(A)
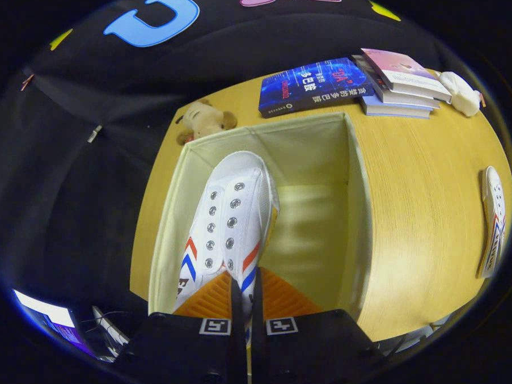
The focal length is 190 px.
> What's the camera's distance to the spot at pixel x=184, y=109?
Around 70.2 cm
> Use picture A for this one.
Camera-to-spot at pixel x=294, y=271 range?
Around 26.9 cm
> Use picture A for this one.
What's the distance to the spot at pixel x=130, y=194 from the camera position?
Around 82.0 cm
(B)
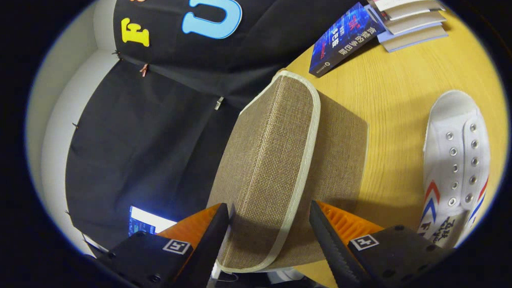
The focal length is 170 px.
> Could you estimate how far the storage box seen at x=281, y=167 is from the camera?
Around 15.3 cm
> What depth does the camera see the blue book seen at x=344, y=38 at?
Around 26.1 cm
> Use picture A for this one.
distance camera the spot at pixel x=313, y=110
Around 38.0 cm
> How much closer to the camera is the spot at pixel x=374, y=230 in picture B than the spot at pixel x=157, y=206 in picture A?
43.0 cm
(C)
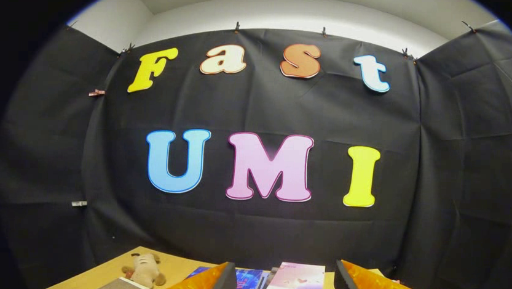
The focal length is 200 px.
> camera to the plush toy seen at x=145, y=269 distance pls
Around 50.8 cm
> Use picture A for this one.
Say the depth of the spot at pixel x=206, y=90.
Around 65.0 cm
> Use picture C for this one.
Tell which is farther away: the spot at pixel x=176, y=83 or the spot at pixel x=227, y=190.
The spot at pixel x=176, y=83
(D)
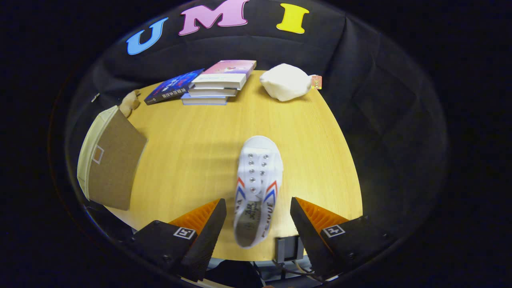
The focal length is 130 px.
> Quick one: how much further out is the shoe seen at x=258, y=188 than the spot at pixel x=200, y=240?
Around 15.0 cm
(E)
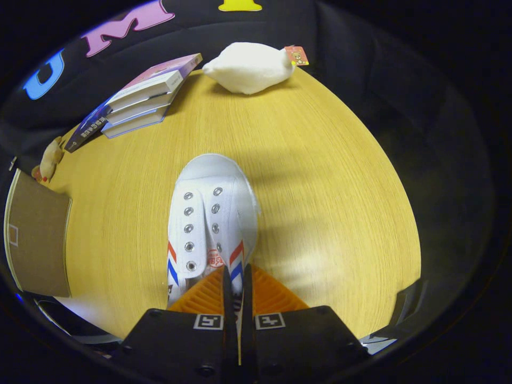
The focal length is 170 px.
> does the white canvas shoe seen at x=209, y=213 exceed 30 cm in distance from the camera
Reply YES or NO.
NO
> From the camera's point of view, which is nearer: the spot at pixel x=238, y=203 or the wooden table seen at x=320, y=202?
The spot at pixel x=238, y=203
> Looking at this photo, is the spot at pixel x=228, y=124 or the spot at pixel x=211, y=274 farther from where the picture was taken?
The spot at pixel x=228, y=124
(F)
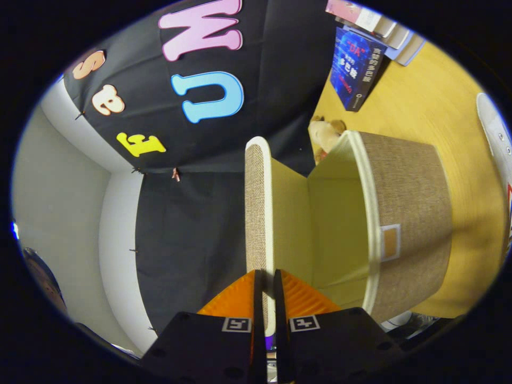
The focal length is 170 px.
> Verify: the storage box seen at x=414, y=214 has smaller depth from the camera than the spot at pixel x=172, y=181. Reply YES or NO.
YES
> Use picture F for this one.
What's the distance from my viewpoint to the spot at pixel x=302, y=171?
Around 115.3 cm
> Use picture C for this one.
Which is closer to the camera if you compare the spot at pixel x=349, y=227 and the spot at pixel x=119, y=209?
The spot at pixel x=349, y=227
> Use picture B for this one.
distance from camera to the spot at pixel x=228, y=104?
Around 120.5 cm
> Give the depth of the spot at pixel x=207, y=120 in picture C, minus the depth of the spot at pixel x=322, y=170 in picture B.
74.2 cm
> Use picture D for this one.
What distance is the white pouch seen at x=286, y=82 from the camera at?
Around 34.0 cm
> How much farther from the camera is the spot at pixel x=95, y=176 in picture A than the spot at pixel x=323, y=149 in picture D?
35.1 cm
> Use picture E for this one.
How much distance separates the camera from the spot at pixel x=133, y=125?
Around 28.5 cm
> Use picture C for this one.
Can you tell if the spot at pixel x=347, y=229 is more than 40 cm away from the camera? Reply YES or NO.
YES
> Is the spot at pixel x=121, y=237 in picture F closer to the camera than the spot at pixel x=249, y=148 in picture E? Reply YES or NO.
NO
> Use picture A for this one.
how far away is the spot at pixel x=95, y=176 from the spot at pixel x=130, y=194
Around 22.5 cm
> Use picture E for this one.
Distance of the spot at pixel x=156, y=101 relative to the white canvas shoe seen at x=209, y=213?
Around 28.2 cm
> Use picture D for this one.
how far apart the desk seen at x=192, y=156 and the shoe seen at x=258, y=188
Around 18.6 cm
